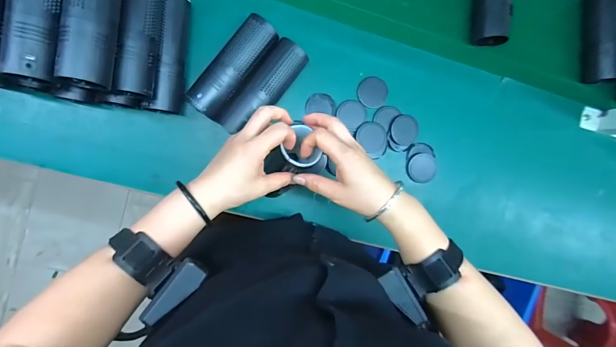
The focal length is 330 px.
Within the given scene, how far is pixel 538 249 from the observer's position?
63.2cm

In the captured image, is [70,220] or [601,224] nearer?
[601,224]

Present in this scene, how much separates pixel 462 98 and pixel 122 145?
0.578m

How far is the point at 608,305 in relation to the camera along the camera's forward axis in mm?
1118

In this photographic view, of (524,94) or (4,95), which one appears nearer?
(4,95)

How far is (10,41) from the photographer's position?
0.354 metres

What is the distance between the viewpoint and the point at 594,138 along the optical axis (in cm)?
63.8

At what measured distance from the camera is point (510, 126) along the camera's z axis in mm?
615

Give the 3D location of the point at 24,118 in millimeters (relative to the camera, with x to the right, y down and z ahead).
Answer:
(-415, -81, 490)

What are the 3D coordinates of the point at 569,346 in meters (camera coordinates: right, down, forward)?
(1.019, 0.676, 1.302)

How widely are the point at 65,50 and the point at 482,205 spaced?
660 millimetres

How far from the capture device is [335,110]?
55.6 cm

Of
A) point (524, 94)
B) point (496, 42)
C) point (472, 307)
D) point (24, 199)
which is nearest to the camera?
point (472, 307)

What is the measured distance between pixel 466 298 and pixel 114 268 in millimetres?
342

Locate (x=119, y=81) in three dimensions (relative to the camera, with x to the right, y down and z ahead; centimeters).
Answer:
(-23.5, -11.4, 41.5)

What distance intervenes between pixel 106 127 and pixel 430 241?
19.05 inches

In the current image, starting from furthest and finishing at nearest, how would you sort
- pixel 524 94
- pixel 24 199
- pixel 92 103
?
pixel 24 199, pixel 524 94, pixel 92 103

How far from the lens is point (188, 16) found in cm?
49.1

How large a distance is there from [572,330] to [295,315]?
6.810ft

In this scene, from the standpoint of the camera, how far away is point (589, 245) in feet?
2.049

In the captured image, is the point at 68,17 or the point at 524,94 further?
the point at 524,94

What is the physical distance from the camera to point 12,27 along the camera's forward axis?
1.159 feet

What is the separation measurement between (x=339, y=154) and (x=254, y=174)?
0.093 m
